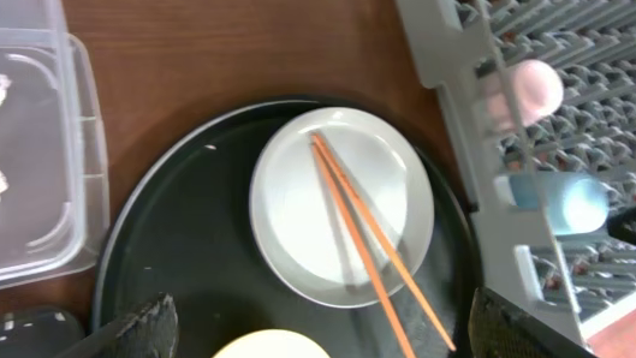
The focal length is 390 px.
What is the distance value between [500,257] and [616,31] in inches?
16.63

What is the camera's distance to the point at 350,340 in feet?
1.203

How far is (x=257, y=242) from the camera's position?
33.4 centimetres

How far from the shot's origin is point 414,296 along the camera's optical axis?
0.399 meters

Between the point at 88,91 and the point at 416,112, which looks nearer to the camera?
the point at 88,91

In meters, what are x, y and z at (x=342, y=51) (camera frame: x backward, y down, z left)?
(-0.422, -0.139, -0.026)

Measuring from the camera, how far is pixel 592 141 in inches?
20.30

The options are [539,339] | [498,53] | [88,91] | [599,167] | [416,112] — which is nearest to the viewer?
[539,339]

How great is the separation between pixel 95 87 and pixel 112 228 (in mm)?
122

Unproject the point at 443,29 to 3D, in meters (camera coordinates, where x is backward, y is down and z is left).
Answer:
(-0.412, -0.161, -0.134)

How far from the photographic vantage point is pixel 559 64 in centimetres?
51.6

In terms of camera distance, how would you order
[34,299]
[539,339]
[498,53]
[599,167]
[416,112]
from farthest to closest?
[599,167] > [416,112] > [498,53] > [34,299] > [539,339]

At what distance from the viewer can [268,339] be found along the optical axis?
0.962 feet

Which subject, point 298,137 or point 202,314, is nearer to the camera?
point 202,314

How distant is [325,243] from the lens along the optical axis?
0.370m

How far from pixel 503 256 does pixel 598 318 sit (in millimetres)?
166

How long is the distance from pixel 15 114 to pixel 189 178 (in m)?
0.135

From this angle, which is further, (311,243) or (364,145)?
(364,145)

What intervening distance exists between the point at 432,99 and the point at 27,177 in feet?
1.308

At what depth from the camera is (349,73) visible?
0.421m

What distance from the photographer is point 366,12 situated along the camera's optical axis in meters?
0.445

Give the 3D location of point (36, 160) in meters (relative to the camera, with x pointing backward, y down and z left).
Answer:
(-0.298, -0.014, 0.213)

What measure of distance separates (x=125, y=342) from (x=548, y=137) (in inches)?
21.57
